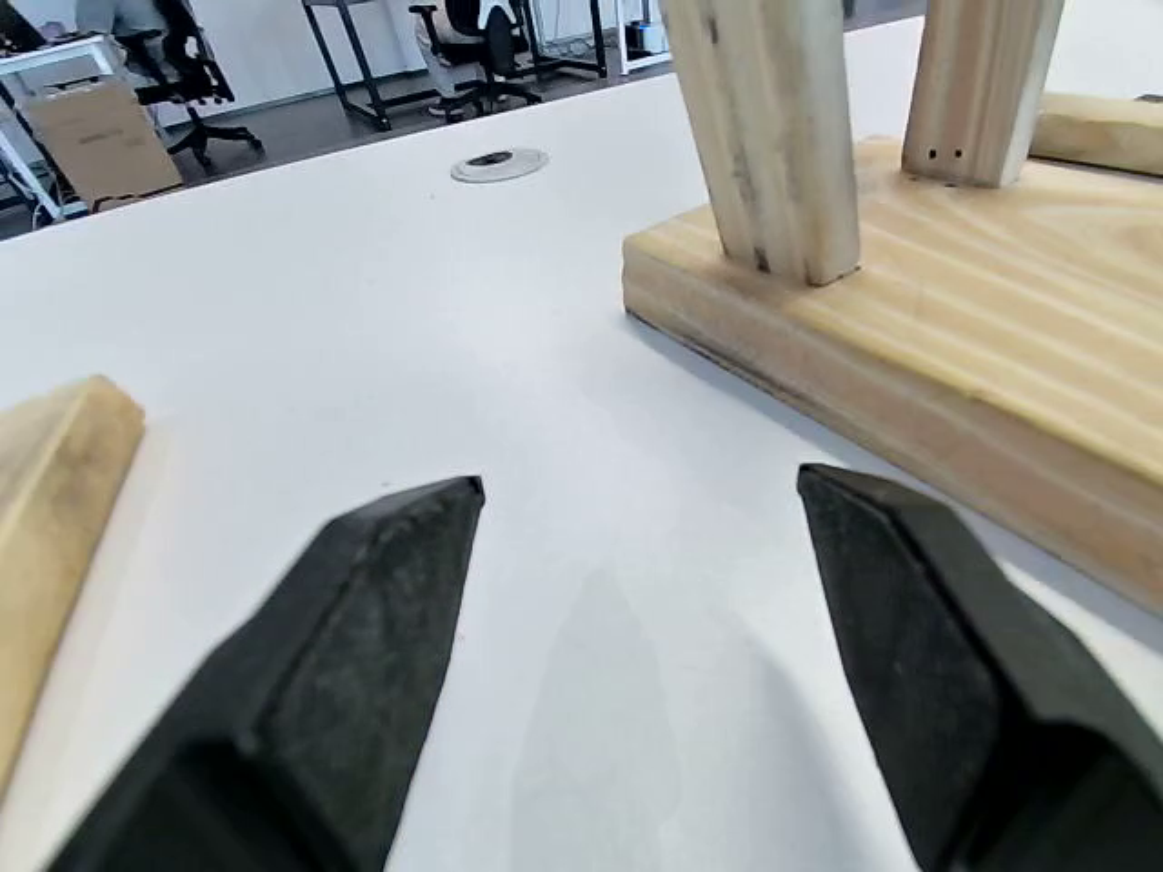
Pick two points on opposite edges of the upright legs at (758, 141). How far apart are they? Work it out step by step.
Actual span ≈ 4.2 cm
Endpoints: (697, 147), (851, 134)
Span in the image = √((851 − 697)² + (147 − 134)²) = 155 px
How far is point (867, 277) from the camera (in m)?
0.16
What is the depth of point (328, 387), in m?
0.20
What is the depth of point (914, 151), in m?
0.20
